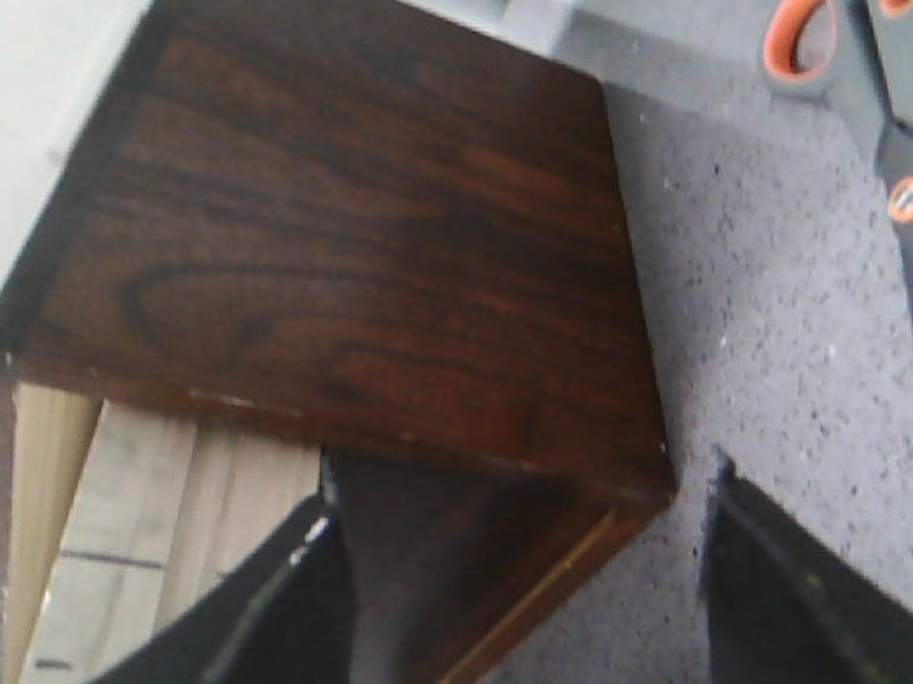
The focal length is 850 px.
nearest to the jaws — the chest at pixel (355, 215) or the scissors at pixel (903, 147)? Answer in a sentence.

The closer one is the scissors.

